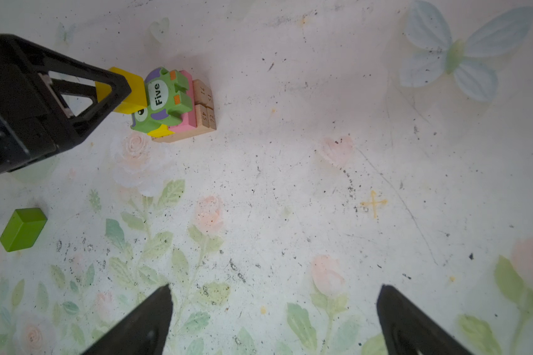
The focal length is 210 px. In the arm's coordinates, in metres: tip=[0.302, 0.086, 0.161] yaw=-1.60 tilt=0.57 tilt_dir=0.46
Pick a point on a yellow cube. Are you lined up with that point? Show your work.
Yellow cube: at (135, 102)
Going straight down, the gripper lands at: (311, 227)
Offset right in the image ≈ -0.163 m
Offset up in the image ≈ 0.122 m
Image right, in the arm's axes = (cos(yaw), sin(yaw)) = (cos(-1.60), sin(-1.60)) = (-0.029, -1.000)
Image up, in the arm's axes = (-sin(yaw), cos(yaw)) = (1.000, -0.029)
Move = offset right · image right + offset up · image up = -0.163 · (-0.029, -1.000) + 0.122 · (1.000, -0.029) = (0.127, 0.159) m
Goal = tip + move = (0.302, 0.086) + (0.127, 0.159) = (0.429, 0.245) m
Distance to move = √(0.127² + 0.159²) = 0.203 m
Lined up (within 0.02 m)? 0.203 ≥ 0.02, so no
